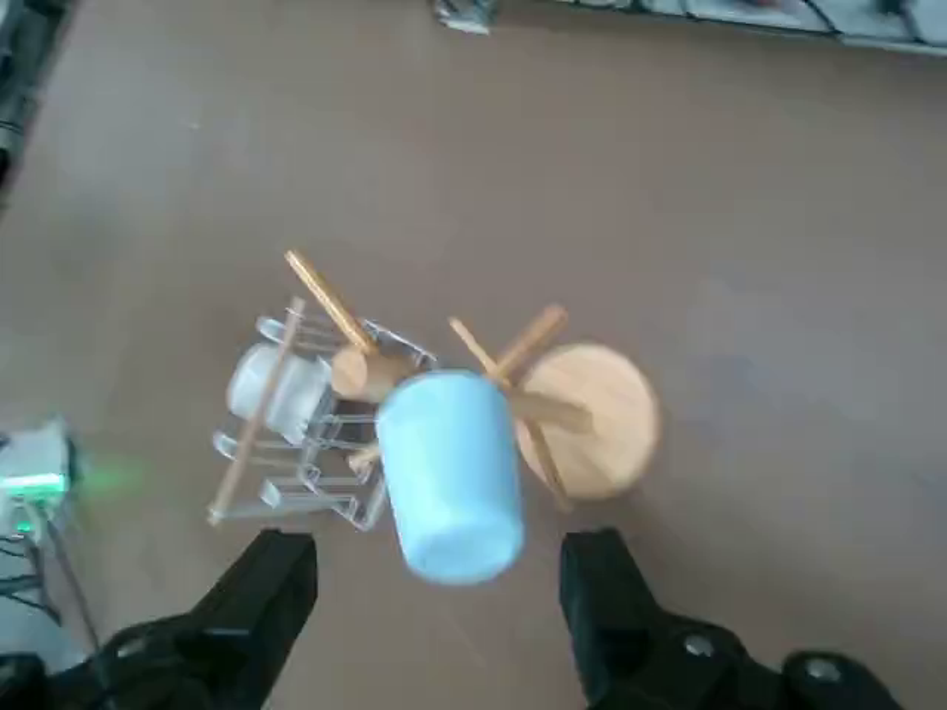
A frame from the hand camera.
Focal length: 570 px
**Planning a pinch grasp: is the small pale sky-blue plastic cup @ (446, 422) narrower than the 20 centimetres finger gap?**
Yes.

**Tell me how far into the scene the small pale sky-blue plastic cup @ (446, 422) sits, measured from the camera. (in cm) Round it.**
About 27 centimetres from the camera.

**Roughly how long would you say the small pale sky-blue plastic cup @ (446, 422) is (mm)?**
Maybe 103 millimetres.

